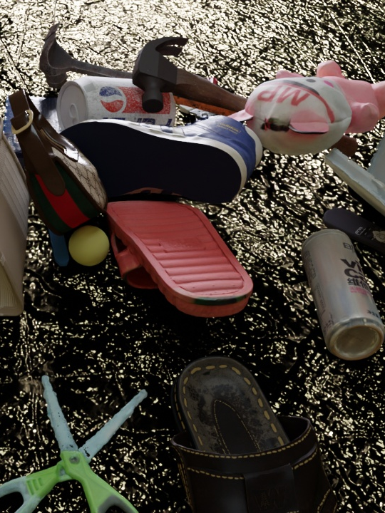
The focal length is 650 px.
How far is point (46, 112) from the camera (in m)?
0.80
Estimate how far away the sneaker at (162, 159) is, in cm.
74.5
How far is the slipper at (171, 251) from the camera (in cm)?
63.0
